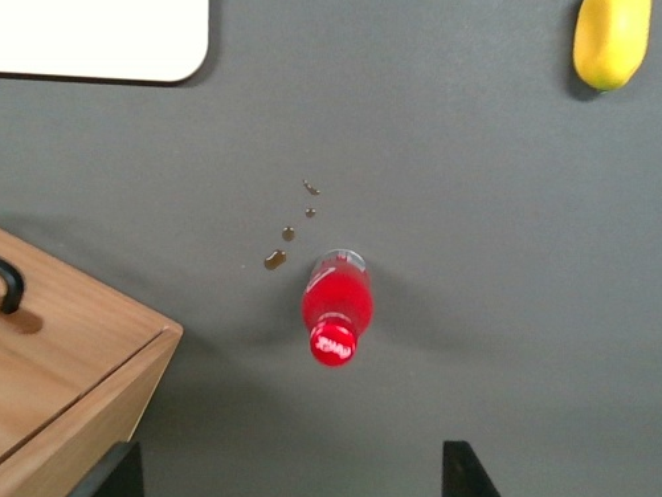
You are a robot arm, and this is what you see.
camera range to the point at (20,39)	0.443 m
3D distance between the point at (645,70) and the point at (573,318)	0.222 m
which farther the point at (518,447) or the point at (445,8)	The point at (518,447)
